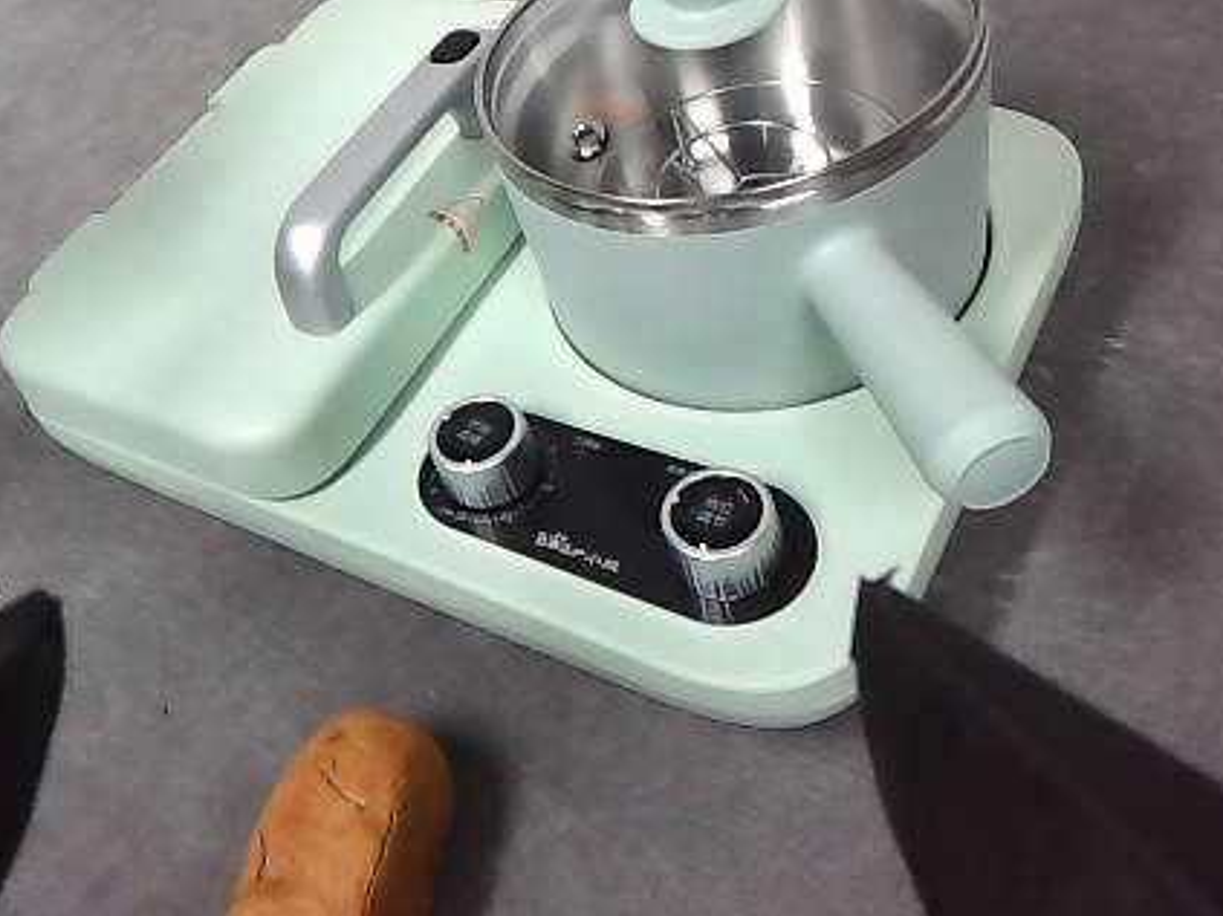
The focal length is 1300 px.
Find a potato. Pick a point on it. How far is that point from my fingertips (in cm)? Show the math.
Where the fingertips would meet: at (467, 629), depth ~ 12.3 cm
Potato: at (339, 856), depth ~ 36.6 cm
Ahead = object depth - fingertip depth = 36.6 - 12.3 = 24.3 cm
Right of the fingertips ~ -3.4 cm
Down from the fingertips ~ 12.2 cm
Total distance = sqrt(ahead**2 + right**2 + down**2) = sqrt(24.3**2 + (-3.4)**2 + 12.2**2) = 27.4 cm
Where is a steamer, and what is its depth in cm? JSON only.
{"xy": [756, 218], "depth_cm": 36.3}
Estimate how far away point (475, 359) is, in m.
0.475
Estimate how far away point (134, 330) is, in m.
0.494
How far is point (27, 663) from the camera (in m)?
0.113
